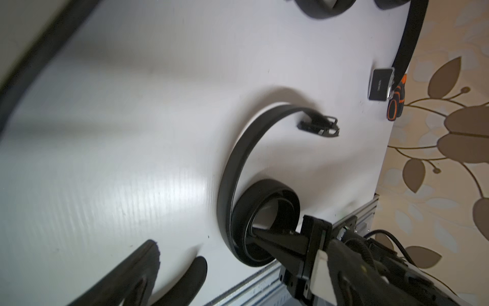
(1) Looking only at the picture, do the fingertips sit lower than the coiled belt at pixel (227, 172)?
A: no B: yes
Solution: B: yes
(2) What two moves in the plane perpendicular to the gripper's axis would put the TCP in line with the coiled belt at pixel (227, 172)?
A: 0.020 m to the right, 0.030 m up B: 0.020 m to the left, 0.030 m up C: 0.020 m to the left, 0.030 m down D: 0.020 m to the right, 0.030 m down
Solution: C: 0.020 m to the left, 0.030 m down
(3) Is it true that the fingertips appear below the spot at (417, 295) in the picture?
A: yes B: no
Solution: B: no
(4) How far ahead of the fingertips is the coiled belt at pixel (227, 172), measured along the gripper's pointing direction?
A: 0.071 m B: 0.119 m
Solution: B: 0.119 m
